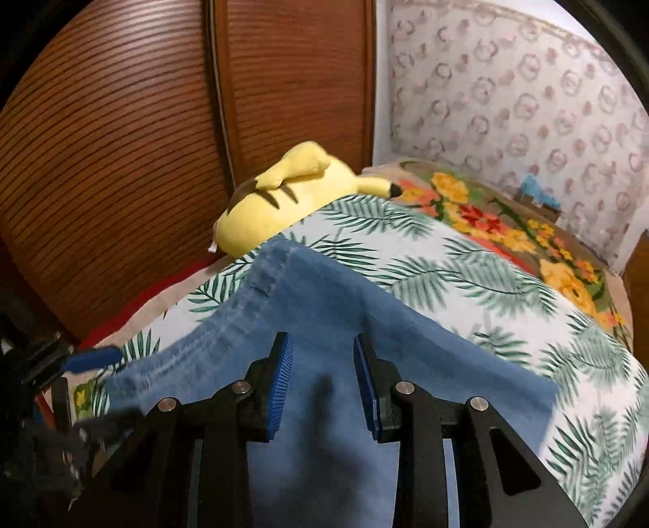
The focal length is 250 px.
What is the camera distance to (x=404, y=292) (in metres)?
0.218

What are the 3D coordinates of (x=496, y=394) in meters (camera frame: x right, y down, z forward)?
(0.097, 0.067, 0.105)

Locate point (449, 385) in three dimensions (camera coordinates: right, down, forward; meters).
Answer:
(0.069, 0.060, 0.117)

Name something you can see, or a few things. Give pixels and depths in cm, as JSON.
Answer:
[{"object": "floral blanket", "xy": [507, 228], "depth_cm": 64.6}]

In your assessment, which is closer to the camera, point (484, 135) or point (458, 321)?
point (458, 321)

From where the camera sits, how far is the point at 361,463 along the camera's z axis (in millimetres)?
109

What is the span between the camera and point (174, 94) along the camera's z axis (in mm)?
403

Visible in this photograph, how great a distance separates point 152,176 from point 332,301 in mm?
600

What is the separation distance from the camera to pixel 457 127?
1.092 metres

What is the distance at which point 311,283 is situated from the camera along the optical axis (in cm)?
16.1

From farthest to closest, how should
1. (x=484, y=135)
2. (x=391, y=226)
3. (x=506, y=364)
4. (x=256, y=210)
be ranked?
(x=484, y=135) → (x=256, y=210) → (x=391, y=226) → (x=506, y=364)

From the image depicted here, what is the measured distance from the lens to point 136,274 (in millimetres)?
565

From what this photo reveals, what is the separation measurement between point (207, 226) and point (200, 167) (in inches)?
7.50

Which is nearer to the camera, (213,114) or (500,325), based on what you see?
(500,325)

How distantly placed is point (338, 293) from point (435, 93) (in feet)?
4.849

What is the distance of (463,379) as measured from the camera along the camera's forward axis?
0.114m

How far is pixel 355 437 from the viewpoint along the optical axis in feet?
0.391

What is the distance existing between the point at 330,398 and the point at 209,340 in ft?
0.296
